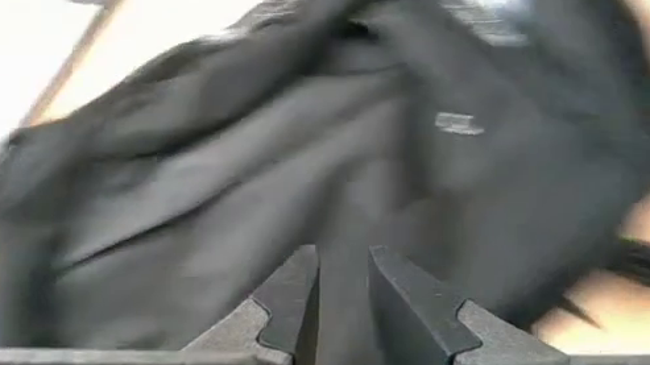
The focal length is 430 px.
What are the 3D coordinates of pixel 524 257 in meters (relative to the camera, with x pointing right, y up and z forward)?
(0.096, -0.037, 0.210)

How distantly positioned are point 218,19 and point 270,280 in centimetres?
43.6

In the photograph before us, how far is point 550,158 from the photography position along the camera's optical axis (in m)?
0.228

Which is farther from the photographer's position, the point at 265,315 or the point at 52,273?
the point at 52,273

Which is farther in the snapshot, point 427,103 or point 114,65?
point 114,65

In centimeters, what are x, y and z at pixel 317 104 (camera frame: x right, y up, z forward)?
(-0.6, 5.0, 27.8)

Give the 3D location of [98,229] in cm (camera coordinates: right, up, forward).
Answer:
(-15.4, -3.2, 28.1)

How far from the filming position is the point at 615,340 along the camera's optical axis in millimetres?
226

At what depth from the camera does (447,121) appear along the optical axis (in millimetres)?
255

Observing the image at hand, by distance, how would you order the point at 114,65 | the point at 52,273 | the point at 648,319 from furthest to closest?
the point at 114,65 > the point at 52,273 > the point at 648,319

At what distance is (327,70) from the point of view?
0.303 m

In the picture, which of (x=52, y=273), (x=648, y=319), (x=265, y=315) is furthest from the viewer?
(x=52, y=273)

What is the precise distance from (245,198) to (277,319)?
0.201 m

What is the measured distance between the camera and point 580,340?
23.0 cm

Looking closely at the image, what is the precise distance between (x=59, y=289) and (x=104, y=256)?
1.46 inches

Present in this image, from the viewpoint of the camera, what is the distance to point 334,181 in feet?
0.819

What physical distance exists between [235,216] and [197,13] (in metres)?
0.313

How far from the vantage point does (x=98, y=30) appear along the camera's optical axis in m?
0.520

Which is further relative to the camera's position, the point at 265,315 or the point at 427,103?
the point at 427,103

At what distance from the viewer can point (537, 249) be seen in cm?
21.1

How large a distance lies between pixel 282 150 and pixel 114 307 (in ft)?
0.467

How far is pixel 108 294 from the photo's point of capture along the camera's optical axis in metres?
0.260

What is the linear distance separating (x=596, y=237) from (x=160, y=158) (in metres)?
0.265
